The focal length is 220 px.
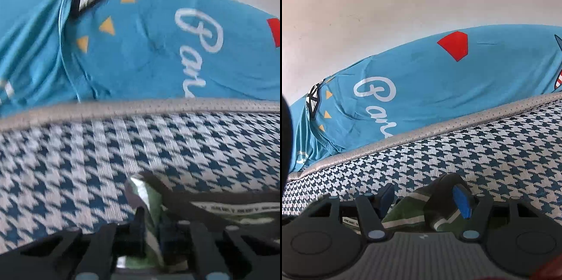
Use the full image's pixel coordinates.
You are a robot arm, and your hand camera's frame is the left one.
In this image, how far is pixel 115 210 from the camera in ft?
0.55

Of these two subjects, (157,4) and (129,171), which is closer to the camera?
(129,171)

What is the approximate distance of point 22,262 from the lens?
59mm

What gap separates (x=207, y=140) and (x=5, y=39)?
0.864 ft

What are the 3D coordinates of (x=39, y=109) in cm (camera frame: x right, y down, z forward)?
(-12.0, -3.9, 24.5)

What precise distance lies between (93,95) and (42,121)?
0.228 ft

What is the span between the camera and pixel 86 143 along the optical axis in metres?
0.22

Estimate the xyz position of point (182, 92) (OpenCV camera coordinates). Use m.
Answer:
(0.058, -0.067, 0.302)

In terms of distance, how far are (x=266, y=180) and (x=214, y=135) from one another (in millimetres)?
82

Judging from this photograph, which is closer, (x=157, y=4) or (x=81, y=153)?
(x=81, y=153)

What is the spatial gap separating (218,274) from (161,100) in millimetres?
249

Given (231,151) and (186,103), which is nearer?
(231,151)

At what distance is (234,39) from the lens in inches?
11.39

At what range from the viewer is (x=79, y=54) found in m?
0.24

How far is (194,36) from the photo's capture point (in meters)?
0.27

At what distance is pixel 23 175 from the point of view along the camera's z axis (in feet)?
0.59

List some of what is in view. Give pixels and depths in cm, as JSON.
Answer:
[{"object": "houndstooth bed cover", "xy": [58, 171], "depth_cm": 19.1}]

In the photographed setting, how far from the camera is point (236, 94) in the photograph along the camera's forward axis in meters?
0.33
